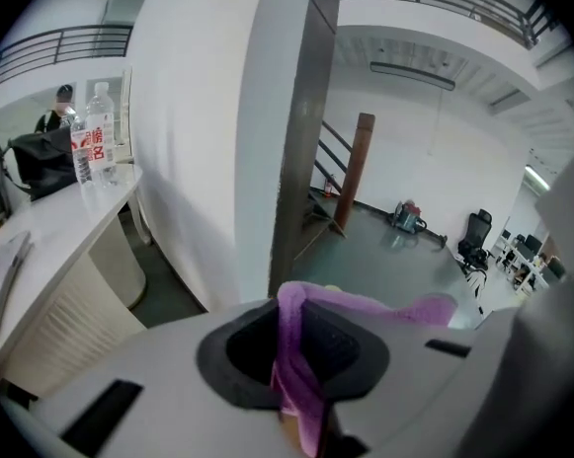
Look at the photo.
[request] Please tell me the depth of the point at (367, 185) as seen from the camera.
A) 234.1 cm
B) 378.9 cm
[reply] A)
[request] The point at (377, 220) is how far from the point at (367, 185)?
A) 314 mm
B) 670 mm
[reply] B)
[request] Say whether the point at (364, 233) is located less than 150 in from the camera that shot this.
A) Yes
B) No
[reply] A)
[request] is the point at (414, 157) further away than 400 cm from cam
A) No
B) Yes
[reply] A)
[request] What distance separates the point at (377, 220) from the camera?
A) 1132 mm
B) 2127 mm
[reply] B)
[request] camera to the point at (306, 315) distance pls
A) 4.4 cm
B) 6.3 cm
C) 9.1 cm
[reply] C)
